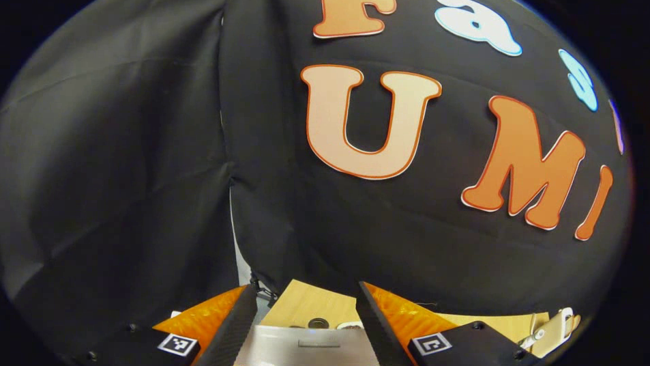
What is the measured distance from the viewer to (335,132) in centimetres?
55.0

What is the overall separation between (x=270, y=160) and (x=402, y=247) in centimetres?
50.6

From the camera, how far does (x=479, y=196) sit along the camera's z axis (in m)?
0.40

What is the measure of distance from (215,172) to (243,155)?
0.400 feet

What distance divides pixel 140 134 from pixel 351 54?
1.868ft

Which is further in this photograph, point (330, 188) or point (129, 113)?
point (330, 188)

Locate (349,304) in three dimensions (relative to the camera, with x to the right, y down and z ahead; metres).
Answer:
(0.082, 0.404, 0.547)

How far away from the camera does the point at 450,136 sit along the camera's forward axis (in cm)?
40.9

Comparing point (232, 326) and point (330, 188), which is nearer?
point (232, 326)

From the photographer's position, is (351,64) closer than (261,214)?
Yes

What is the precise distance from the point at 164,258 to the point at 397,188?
0.71 metres

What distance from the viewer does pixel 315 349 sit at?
0.11 m

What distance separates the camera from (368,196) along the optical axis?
0.54 metres

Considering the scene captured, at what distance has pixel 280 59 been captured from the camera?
55.4 cm

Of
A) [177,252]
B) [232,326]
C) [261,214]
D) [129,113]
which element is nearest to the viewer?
[232,326]

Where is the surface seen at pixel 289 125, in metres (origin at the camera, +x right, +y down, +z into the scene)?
(-0.105, -0.201, 0.640)

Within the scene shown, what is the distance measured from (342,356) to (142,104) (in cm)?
64.1

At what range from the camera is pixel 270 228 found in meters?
0.81

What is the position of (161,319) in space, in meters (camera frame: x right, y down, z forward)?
(-0.562, 0.539, 0.455)

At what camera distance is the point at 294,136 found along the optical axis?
0.64 meters

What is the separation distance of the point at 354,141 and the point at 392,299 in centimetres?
46.6

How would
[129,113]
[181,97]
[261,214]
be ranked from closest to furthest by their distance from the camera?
[129,113]
[181,97]
[261,214]

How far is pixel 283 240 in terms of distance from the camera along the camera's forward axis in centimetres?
80.7
